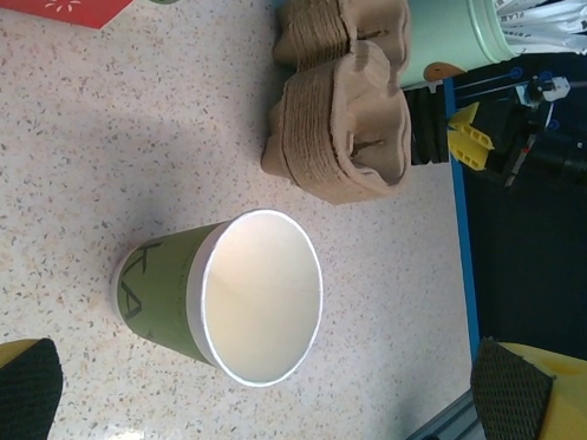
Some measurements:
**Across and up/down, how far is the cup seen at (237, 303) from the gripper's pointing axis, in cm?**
left: 2 cm / down: 12 cm

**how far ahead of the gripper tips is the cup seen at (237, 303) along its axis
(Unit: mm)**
around 159 mm

